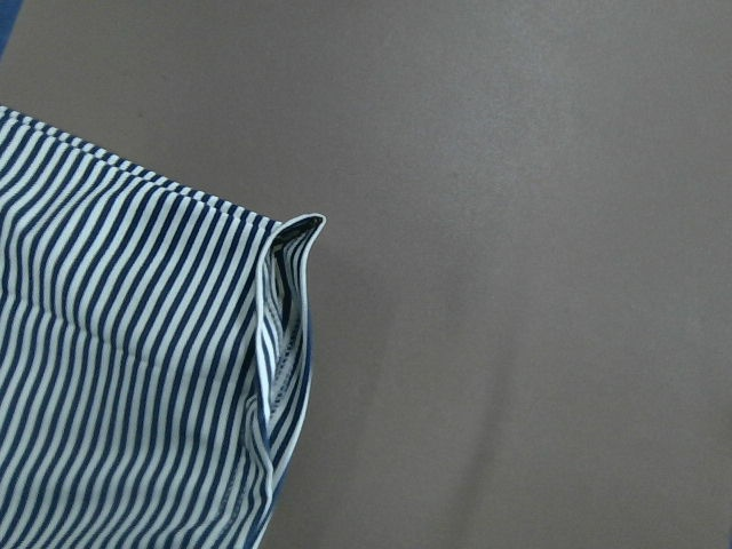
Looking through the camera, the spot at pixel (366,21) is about 26 cm away.
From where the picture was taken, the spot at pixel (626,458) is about 24 cm away.
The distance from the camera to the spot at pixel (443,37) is 26 cm.
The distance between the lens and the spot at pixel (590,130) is 26 cm.
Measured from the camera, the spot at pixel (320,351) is 23 cm away.
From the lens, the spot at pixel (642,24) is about 27 cm away.
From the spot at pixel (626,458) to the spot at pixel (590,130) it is 16 cm.
